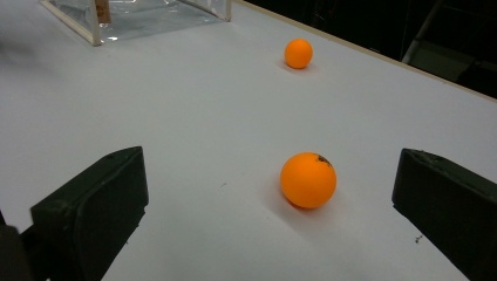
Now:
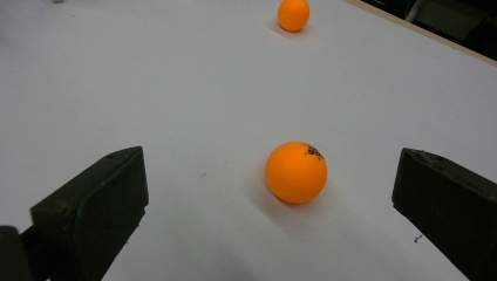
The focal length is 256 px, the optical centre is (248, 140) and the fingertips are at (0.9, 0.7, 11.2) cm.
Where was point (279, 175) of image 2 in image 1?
[293, 181]
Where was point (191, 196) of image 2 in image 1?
[212, 202]
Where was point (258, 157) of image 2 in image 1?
[273, 169]
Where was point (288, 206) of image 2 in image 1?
[302, 212]
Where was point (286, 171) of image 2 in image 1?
[299, 177]
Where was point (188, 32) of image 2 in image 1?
[205, 68]
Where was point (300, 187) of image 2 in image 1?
[312, 192]
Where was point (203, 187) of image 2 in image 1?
[223, 195]
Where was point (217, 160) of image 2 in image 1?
[235, 172]
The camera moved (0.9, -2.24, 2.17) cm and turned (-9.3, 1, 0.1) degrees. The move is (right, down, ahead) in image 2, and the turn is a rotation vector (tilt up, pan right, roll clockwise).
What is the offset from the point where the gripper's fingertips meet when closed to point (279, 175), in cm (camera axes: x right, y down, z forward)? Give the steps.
In image 1: (293, 181)
Lens distortion: small
Corrected for the turn = (293, 181) rotated by (9.3, -1, -0.1) degrees = (288, 139)
Parallax in y = 139 − 175 = -36 px
Pixels from centre = 139 − 140 = -1 px
Depth = (focal length × move down − pixels from centre × move ahead) / parallax = (256 × (-2.24) − (-1) × 2.17) / (-36) = (-573.44 − (-2.17)) / (-36) = -571.27 / (-36) = 15.9 cm
Right of the camera = (x − centre x) × depth / focal length = (279 − 248) × 15.9 / 256 = 1.9 cm
Down from the camera = (y − centre y) × depth / focal length = (175 − 140) × 15.9 / 256 = 2.2 cm
From the fingertips = (right, down, depth) − fingertips = (1.9, 2.2, 15.9) − (0.9, 0.7, 11.2) = (1.0, 1.5, 4.7) cm
Between the fingers? no
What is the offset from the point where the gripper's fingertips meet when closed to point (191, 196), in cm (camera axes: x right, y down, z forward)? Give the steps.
In image 1: (212, 202)
Lens distortion: small
Corrected for the turn = (212, 202) rotated by (9.3, -1, -0.1) degrees = (208, 159)
Parallax in y = 159 − 196 = -37 px
Pixels from centre = 159 − 140 = 19 px
Depth = (focal length × move down − pixels from centre × move ahead) / parallax = (256 × (-2.24) − 19 × 2.17) / (-37) = (-573.44 − 41.23) / (-37) = -614.67 / (-37) = 16.6 cm
Right of the camera = (x − centre x) × depth / focal length = (191 − 248) × 16.6 / 256 = -3.7 cm
Down from the camera = (y − centre y) × depth / focal length = (196 − 140) × 16.6 / 256 = 3.6 cm
From the fingertips = (right, down, depth) − fingertips = (-3.7, 3.6, 16.6) − (0.9, 0.7, 11.2) = (-4.6, 2.9, 5.4) cm
Between the fingers? no
